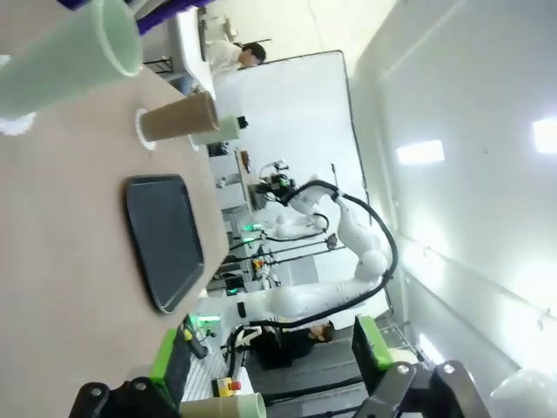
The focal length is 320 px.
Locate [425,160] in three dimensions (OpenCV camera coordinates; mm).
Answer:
(1722, -624, 3265)

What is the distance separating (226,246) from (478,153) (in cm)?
238.3

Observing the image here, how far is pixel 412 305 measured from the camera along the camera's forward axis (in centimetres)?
408.5

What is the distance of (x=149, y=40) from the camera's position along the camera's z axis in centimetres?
269.6

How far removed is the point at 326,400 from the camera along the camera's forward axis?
3027 mm

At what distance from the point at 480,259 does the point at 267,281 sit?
6.752 feet

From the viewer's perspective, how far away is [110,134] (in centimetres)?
48.5

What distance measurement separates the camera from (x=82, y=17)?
0.190 m

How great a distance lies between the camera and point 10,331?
0.201 m

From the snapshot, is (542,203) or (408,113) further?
(408,113)

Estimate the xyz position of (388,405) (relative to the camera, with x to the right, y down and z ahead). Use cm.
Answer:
(3.4, 5.6, 7.7)

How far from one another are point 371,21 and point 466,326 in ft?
13.344

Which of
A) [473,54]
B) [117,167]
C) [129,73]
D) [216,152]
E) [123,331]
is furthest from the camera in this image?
[216,152]

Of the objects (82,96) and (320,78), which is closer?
(82,96)

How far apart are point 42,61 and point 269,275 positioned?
110.26 inches

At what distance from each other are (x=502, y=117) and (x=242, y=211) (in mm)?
2387

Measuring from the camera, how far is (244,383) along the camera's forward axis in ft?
4.002

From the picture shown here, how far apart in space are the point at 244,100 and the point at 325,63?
103.1cm

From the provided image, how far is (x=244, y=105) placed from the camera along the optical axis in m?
3.287

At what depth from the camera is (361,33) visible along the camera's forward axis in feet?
12.274

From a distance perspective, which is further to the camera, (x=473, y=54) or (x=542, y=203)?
(x=473, y=54)

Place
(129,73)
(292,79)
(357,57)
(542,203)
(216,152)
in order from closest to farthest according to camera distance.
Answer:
(129,73)
(542,203)
(216,152)
(292,79)
(357,57)

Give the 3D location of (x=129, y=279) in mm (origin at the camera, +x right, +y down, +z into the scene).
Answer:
(-230, 102, 462)
